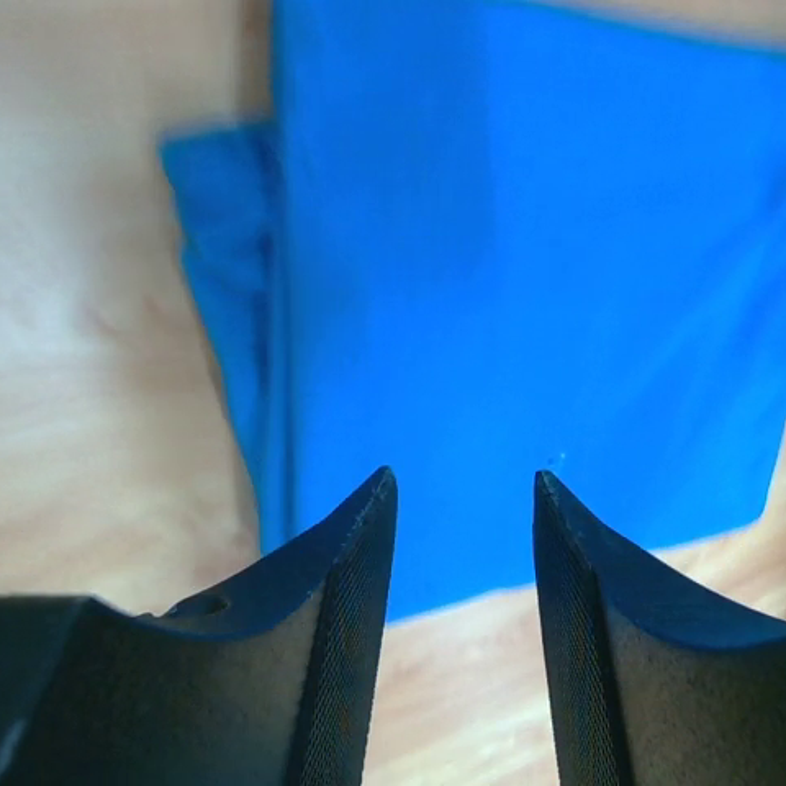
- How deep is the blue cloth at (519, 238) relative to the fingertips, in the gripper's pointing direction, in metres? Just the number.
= 0.090
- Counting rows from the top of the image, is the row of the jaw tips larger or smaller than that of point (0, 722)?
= smaller
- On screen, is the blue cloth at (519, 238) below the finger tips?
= no
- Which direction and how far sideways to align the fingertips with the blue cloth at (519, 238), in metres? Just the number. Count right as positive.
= +0.017
